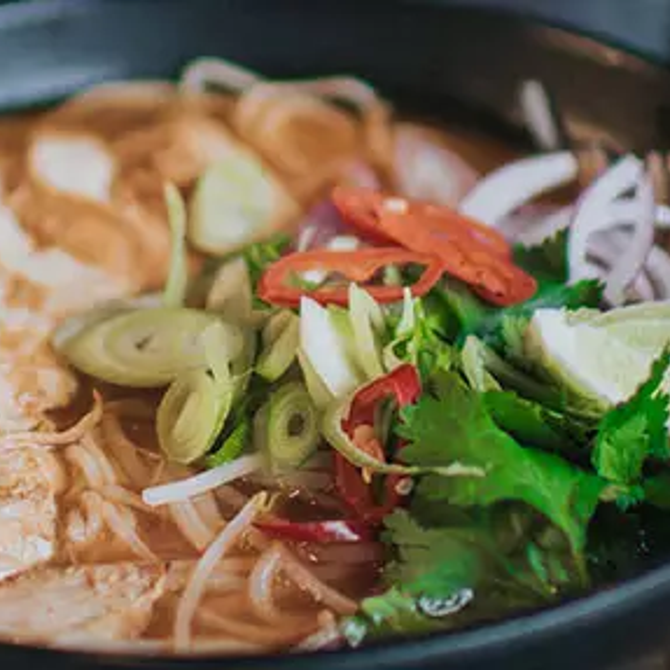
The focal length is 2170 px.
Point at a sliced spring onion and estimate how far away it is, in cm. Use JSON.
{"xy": [150, 346], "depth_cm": 37.0}
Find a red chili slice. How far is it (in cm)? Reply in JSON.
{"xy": [440, 239], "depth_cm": 38.6}
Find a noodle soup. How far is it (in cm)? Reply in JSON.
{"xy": [213, 372], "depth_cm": 34.5}
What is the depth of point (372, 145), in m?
0.442
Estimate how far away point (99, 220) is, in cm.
42.4
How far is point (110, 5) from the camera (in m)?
0.452
